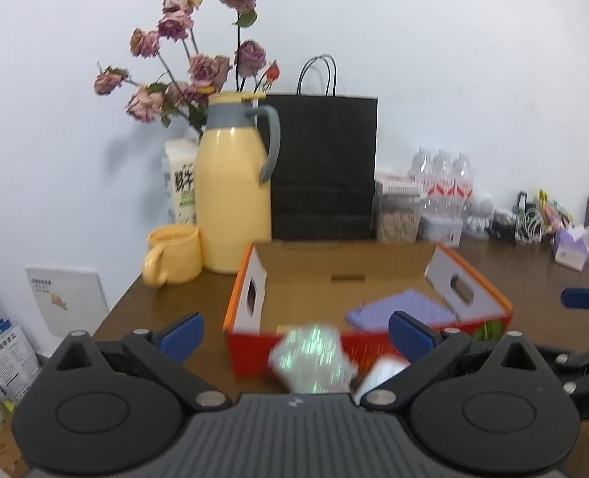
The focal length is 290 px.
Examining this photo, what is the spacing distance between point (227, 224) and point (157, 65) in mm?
504

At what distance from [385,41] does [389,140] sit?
10.66 inches

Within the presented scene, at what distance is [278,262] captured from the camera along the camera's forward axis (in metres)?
0.473

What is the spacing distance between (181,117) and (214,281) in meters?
0.443

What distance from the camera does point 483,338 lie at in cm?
26.9

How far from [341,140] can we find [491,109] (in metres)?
0.507

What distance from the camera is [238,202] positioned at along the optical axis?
0.469 m

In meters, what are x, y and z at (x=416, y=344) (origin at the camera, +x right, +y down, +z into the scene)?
(0.050, 0.043, 0.106)

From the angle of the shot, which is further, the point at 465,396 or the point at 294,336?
the point at 294,336

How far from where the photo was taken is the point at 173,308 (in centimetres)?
40.0

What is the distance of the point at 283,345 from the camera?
0.217 m

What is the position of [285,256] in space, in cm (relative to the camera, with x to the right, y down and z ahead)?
(-1.4, 2.8, 46.9)

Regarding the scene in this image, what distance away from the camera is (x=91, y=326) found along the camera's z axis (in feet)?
2.821

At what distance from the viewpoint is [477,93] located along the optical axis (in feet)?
2.059

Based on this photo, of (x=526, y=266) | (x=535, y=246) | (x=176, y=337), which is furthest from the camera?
(x=535, y=246)

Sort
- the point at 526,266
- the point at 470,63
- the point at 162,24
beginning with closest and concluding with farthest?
the point at 162,24
the point at 526,266
the point at 470,63

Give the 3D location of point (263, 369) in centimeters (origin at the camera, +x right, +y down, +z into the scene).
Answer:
(-3.1, 13.1, 27.0)

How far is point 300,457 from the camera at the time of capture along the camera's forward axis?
0.042 metres

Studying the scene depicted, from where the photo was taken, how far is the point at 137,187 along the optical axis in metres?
0.706

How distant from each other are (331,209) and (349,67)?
0.359 meters

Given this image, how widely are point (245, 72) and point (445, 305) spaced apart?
1.731 feet

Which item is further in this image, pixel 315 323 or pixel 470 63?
pixel 470 63

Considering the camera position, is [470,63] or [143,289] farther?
[470,63]
